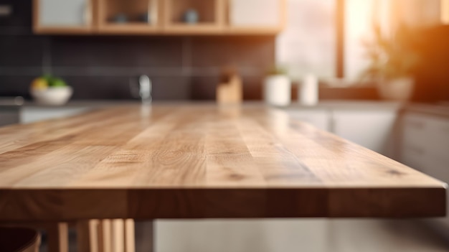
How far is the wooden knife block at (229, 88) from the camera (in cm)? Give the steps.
Edge pixels: (233, 74), (233, 103)
Actual size ≈ 23.5 cm
Size in pixels = 103 - 74 = 29 px
Focal length ≈ 520 px
Depth = focal length · actual size / size in pixels = 520 · 23.5 / 29 = 421.4 cm
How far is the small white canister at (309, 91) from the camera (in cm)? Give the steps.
Edge pixels: (308, 73), (308, 105)
Actual size ≈ 24.9 cm
Size in pixels = 105 - 73 = 32 px
Depth = focal length · actual size / size in pixels = 520 · 24.9 / 32 = 404.6 cm
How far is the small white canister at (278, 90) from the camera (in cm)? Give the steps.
Edge pixels: (277, 74), (277, 105)
Actual size ≈ 24.2 cm
Size in pixels = 105 - 74 = 31 px
Depth = focal length · actual size / size in pixels = 520 · 24.2 / 31 = 405.9 cm
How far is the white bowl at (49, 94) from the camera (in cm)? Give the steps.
Edge pixels: (31, 94), (73, 91)
Actual size ≈ 31.2 cm
Size in pixels = √((73 - 31)² + (94 - 91)²) = 42 px
Depth = focal length · actual size / size in pixels = 520 · 31.2 / 42 = 386.3 cm
